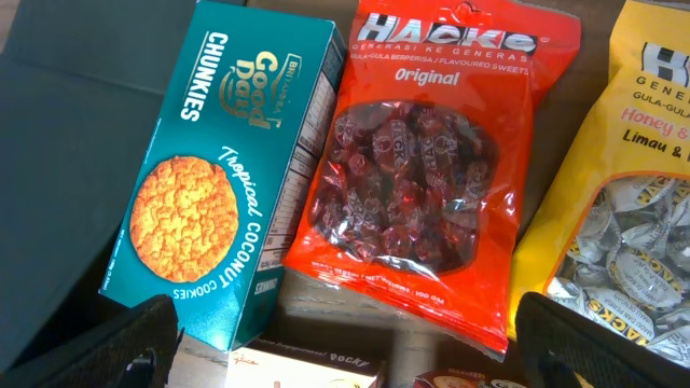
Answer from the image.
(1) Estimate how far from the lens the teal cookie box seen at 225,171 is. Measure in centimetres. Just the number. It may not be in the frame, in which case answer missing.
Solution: 16.6
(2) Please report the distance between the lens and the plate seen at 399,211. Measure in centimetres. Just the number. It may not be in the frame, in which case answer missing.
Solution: missing
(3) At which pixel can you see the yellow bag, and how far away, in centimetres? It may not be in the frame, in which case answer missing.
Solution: 624,216, 13.7 cm
